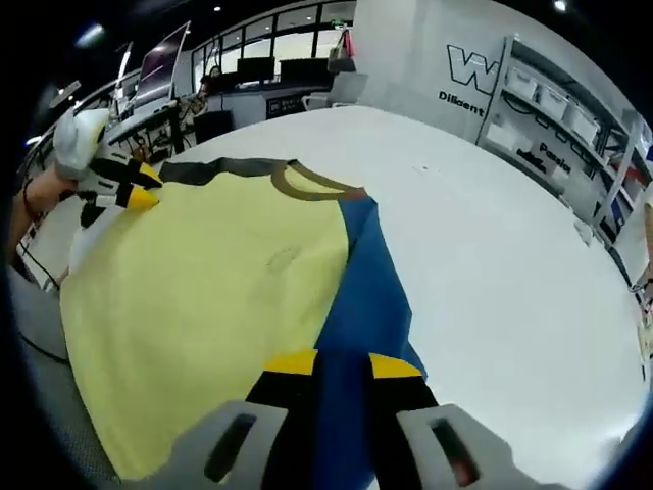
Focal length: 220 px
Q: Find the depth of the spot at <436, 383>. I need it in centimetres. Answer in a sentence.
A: The spot at <436, 383> sits 12.3 centimetres from the camera.
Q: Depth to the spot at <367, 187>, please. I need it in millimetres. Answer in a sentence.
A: Measured from the camera, the spot at <367, 187> is 285 millimetres away.
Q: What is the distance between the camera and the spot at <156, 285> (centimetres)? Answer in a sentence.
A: Relative to the camera, the spot at <156, 285> sits at a depth of 14.2 centimetres.
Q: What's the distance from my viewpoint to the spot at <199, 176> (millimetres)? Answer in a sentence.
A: The estimated depth of the spot at <199, 176> from the camera is 249 millimetres.
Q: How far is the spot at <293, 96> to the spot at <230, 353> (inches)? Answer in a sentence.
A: Measured in 3D, the distance from the spot at <293, 96> to the spot at <230, 353> is 92.1 inches.
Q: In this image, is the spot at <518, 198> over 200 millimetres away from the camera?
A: Yes
